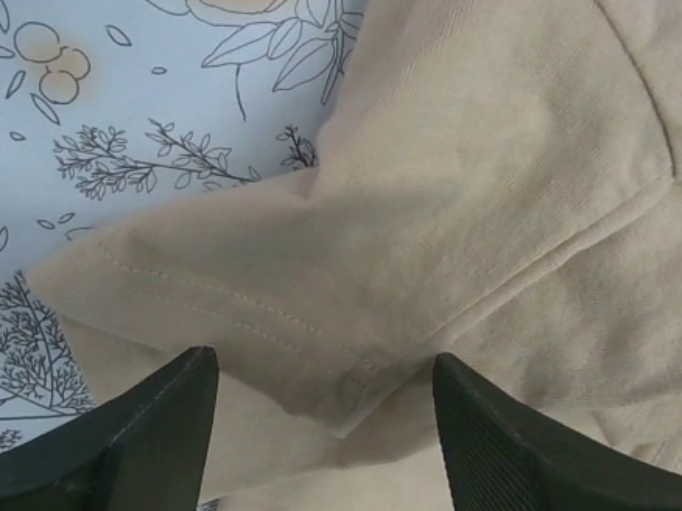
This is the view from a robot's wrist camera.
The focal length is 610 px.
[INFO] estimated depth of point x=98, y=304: 14cm
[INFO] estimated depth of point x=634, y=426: 18cm
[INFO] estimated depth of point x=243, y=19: 14cm
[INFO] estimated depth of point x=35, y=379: 16cm
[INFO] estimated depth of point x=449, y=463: 12cm
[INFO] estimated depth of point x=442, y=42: 11cm
